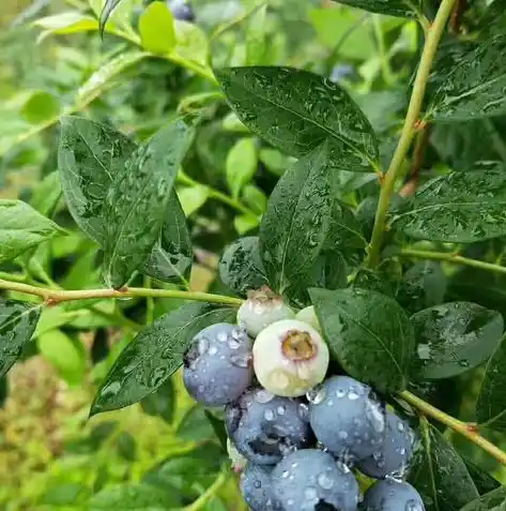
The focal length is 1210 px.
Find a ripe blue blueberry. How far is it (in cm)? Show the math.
Position in the image: (313, 483)
Edge pixels: (271, 474), (358, 492)
Span in the image = √((358 - 271)² + (492 - 474)²) = 89 px
True span ≈ 1.6 cm
Distance from the camera = focal length · true span / span in the image = 1210 · 1.6 / 89 = 21.8 cm
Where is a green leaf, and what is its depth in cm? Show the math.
Position in the image: (142, 201)
Edge pixels: (110, 285), (177, 120)
Span in the image = √((177 - 110)² + (285 - 120)²) = 178 px
True span ≈ 3.5 cm
Distance from the camera = focal length · true span / span in the image = 1210 · 3.5 / 178 = 23.8 cm
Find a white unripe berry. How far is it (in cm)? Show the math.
Position in the image: (290, 358)
Edge pixels: (289, 396), (290, 319)
Span in the image = √((290 - 289)² + (396 - 319)²) = 77 px
True span ≈ 1.4 cm
Distance from the camera = focal length · true span / span in the image = 1210 · 1.4 / 77 = 22.0 cm
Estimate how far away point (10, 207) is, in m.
0.28
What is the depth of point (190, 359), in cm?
23.6
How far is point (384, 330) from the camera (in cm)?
23.5
